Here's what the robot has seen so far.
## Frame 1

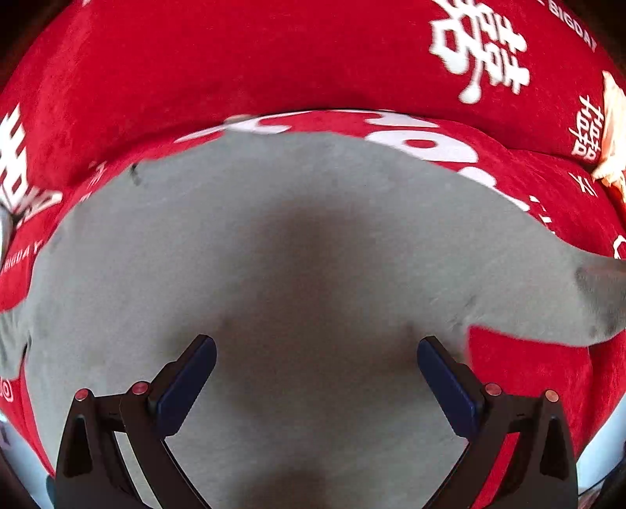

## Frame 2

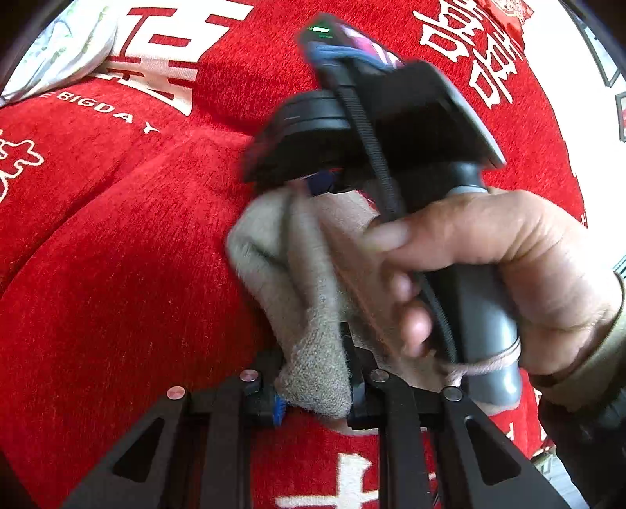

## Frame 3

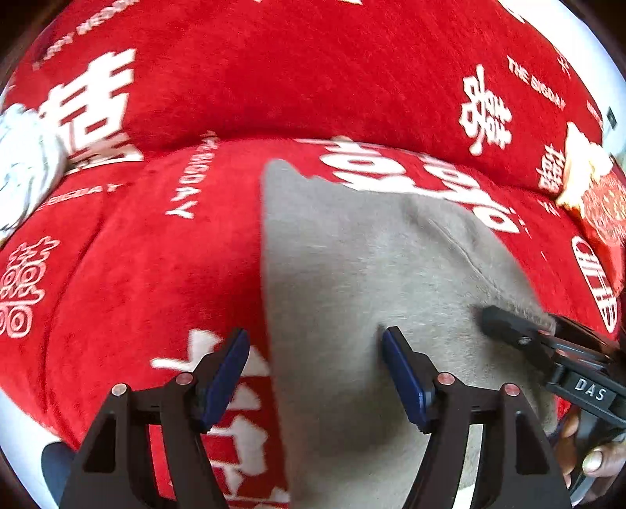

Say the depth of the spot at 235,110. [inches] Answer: 12.8 inches
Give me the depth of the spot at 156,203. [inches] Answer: 10.0 inches
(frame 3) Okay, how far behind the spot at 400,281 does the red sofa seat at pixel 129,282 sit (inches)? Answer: 1.1 inches
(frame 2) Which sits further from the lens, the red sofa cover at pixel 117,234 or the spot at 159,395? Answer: the red sofa cover at pixel 117,234
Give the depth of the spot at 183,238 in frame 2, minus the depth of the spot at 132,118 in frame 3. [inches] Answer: -6.1 inches
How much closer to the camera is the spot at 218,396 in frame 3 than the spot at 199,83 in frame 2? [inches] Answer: 7.0 inches
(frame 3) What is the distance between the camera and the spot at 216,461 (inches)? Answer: 4.7 inches
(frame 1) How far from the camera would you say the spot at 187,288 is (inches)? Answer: 5.4 inches
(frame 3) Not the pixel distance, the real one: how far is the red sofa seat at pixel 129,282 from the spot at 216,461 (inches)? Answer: 6.9 inches
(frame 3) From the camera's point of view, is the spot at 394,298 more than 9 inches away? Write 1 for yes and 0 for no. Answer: 0
